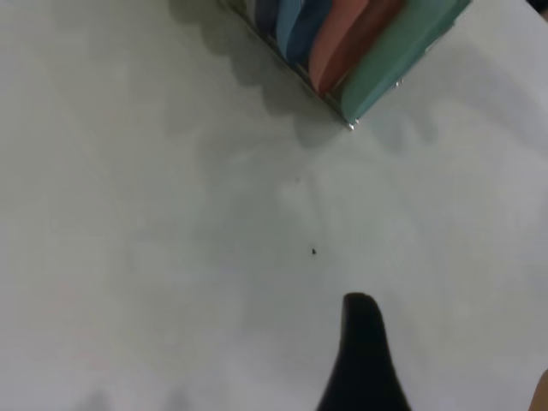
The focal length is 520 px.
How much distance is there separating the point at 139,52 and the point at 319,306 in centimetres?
25.6

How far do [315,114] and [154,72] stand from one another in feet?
0.49

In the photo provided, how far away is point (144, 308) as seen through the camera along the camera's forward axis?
366 millimetres

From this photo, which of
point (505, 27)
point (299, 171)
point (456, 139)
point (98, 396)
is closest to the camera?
point (98, 396)

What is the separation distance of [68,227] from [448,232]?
33.7cm

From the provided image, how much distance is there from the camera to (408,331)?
447mm

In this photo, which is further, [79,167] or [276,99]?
[276,99]

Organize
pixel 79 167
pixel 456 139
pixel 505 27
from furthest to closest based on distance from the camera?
1. pixel 505 27
2. pixel 456 139
3. pixel 79 167

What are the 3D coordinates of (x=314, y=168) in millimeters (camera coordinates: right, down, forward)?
(31, -39, 470)

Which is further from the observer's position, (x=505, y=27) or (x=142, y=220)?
(x=505, y=27)

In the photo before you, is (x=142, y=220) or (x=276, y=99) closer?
(x=142, y=220)

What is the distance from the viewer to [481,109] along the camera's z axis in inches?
23.13

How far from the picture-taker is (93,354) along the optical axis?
343mm

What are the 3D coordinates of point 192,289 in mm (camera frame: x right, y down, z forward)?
(-64, 57, 384)

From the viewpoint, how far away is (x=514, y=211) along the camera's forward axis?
0.55m

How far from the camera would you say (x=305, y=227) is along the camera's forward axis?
44.3 cm

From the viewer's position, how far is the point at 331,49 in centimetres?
38.1

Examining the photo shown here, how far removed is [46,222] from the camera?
360 millimetres

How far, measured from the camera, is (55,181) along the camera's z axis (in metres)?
0.37

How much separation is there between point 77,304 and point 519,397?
0.38 meters

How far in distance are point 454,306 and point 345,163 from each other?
0.16 m

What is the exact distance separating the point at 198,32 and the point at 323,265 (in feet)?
0.77

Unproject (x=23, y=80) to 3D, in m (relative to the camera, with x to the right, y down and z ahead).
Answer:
(-0.187, -0.096, 0.387)
